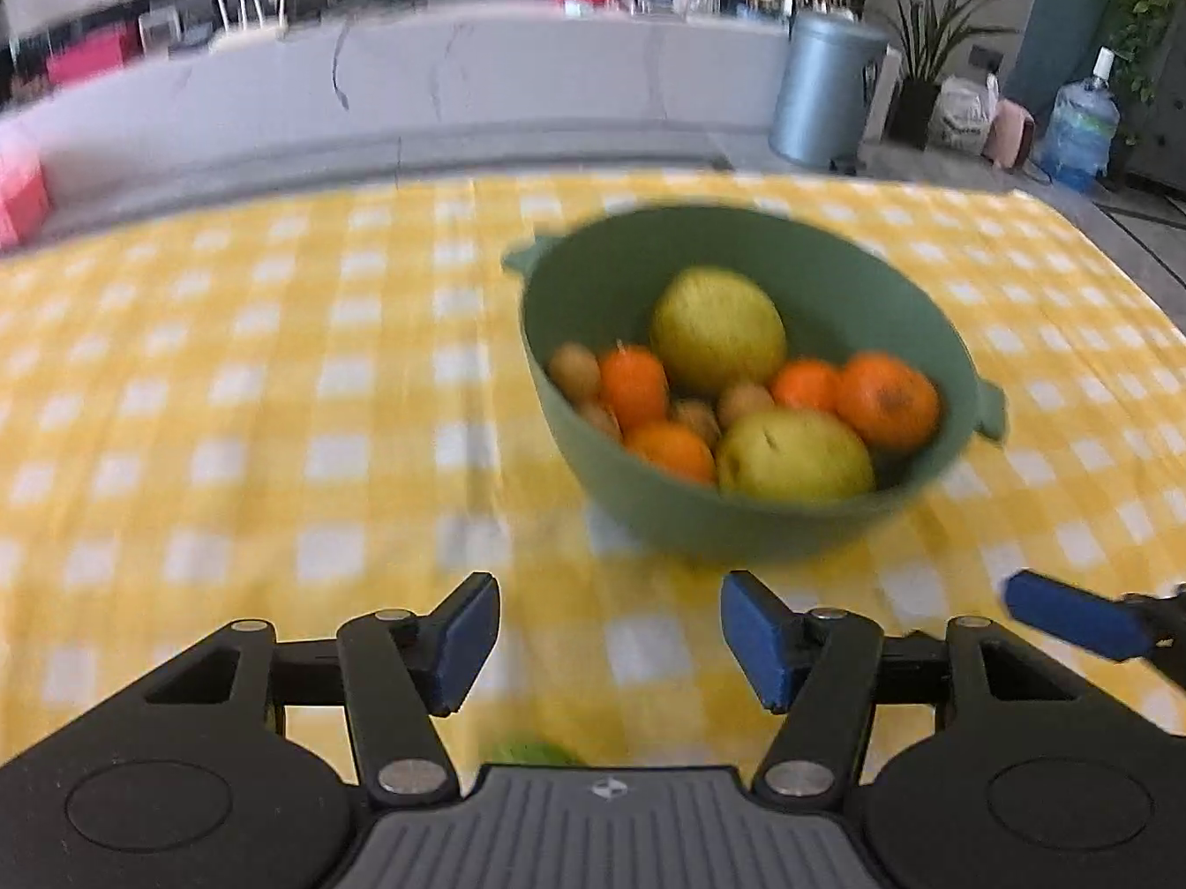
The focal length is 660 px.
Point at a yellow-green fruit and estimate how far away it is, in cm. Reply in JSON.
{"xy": [716, 332], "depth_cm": 30.1}
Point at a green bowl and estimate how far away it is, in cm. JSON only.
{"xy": [593, 287], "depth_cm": 30.8}
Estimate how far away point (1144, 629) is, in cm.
14.1
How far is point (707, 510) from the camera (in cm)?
20.7
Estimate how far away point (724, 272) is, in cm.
34.0
